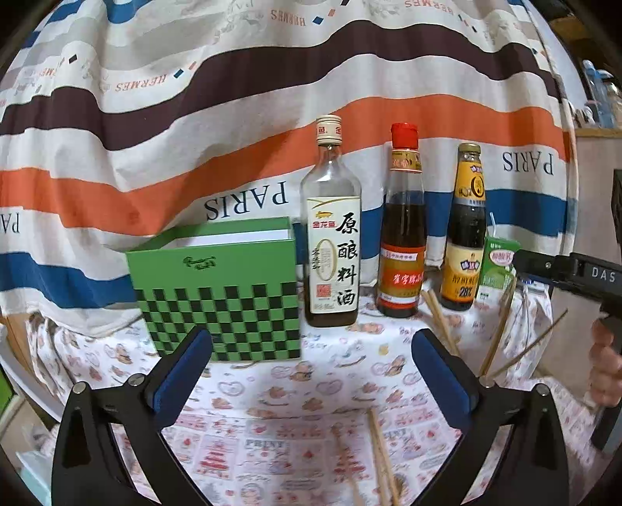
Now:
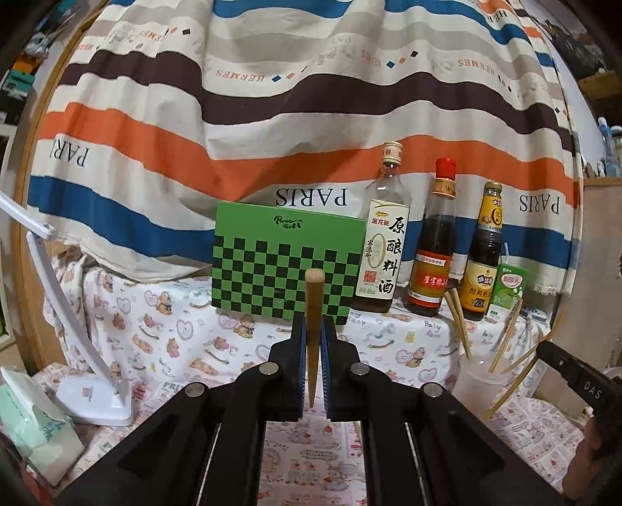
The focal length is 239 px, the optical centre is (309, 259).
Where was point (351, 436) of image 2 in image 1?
[333, 459]
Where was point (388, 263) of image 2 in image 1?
[343, 271]
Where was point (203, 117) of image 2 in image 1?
[106, 146]
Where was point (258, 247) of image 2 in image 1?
[178, 295]
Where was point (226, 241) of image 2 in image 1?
[146, 294]
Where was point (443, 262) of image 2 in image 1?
[415, 255]
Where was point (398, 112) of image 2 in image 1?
[333, 74]
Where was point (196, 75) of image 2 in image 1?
[89, 103]
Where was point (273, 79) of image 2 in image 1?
[175, 75]
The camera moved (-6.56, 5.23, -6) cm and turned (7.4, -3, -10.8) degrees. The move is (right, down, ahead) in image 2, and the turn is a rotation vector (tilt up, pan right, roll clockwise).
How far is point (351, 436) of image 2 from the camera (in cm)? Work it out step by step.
Same point in image 1: (333, 459)
Lens distortion: too large to triangulate
Depth by eye ≈ 25.5 cm
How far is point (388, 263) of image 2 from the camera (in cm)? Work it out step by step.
Same point in image 1: (343, 271)
Lens distortion: small
With the camera's turn undone = (343, 271) rotated by (-7.4, 3, 10.8) degrees = (351, 310)
Disparity in y = 310 − 263 = 47 px
Pixels from centre = 310 − 259 = 51 px
Depth = (focal length × move down − pixels from centre × move ahead) / disparity = (239 × 5.23 − 51 × (-6)) / 47 = (1249.97 − (-306)) / 47 = 1555.97 / 47 = 33.1 cm
